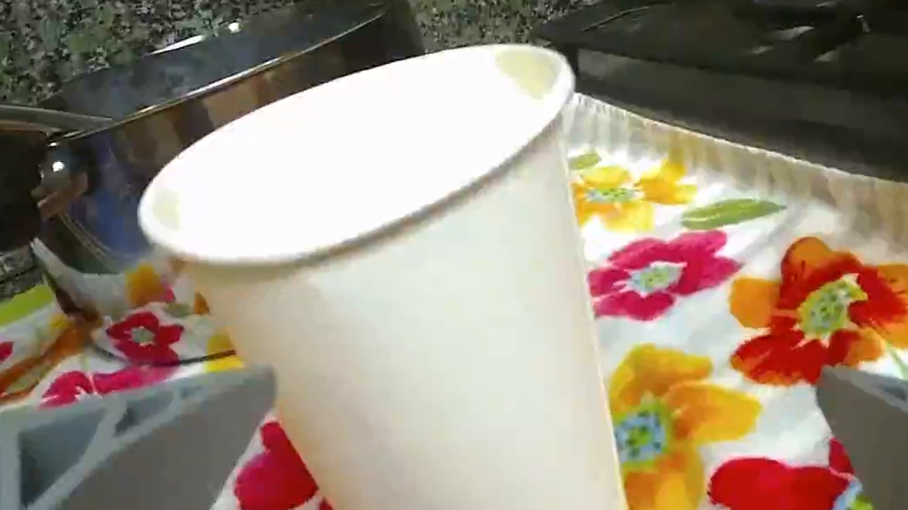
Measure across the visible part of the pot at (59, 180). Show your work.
True size ≈ 9.3 cm
Opposite edges: (66, 82), (117, 315)
Apparent size = √((117 − 66)² + (315 − 82)²) = 239 px
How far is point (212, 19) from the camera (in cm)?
54.7
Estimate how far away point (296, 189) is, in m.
0.183
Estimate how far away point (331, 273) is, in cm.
12.4
